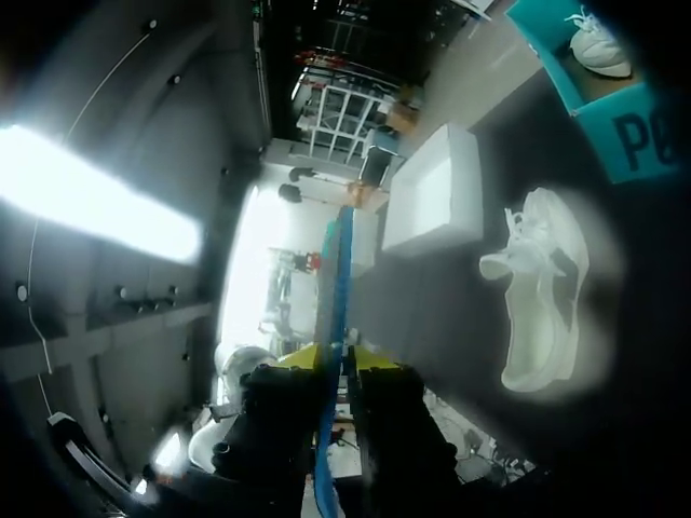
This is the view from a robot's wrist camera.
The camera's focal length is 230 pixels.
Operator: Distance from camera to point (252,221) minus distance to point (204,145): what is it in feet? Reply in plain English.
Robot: About 5.0 feet further away.
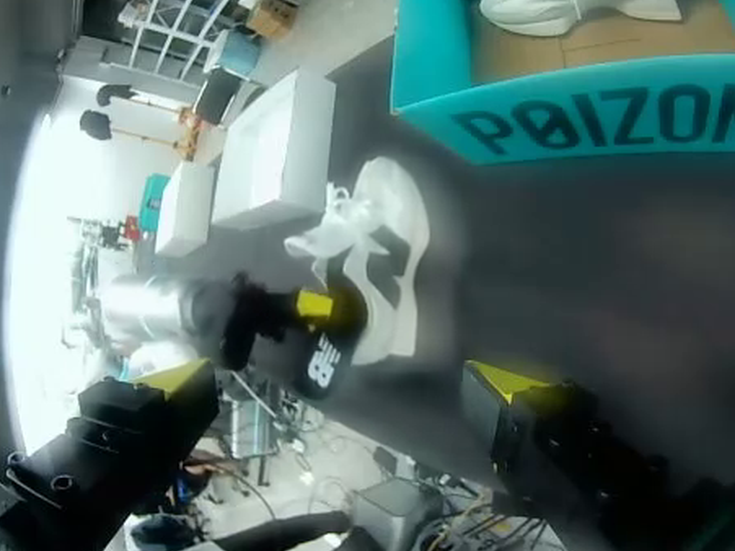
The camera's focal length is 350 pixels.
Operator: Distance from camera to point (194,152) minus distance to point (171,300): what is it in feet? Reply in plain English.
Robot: About 12.3 feet further away.
